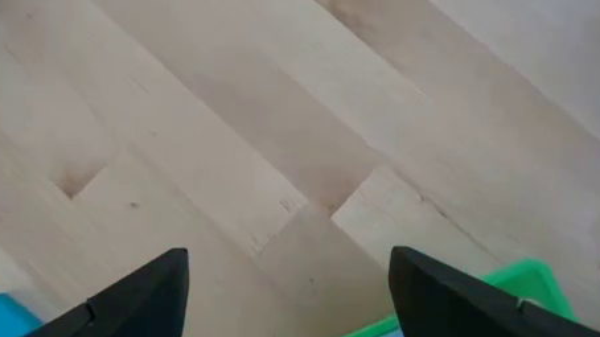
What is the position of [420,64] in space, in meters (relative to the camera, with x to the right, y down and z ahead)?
(0.071, -0.062, 0.269)

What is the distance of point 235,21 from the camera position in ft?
0.87

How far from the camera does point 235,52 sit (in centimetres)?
26.2

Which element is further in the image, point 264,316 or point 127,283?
point 264,316

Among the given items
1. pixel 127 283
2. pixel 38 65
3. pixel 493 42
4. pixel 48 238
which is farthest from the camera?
pixel 493 42

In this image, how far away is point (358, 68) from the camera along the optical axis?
266 millimetres

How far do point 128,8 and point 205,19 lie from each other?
48 millimetres

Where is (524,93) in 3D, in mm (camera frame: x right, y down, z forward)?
(131, -44, 271)

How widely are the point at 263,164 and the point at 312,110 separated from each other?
4.3cm

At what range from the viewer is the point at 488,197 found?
256 mm

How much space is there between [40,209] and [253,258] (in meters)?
0.13

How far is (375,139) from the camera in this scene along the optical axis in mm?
257

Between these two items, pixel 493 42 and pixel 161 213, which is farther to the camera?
pixel 493 42

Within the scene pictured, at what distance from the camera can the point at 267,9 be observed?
0.883ft

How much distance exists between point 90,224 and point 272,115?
4.82 inches

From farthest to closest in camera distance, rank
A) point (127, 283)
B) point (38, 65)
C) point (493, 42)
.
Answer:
point (493, 42)
point (38, 65)
point (127, 283)

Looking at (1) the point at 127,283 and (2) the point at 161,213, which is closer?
(1) the point at 127,283

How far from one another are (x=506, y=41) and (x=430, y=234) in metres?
0.13

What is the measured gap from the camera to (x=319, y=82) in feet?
0.86

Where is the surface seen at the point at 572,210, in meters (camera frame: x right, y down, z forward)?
(0.153, 0.024, 0.258)

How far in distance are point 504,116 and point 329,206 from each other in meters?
0.12

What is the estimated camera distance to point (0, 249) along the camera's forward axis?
0.23m

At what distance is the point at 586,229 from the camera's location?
256 mm
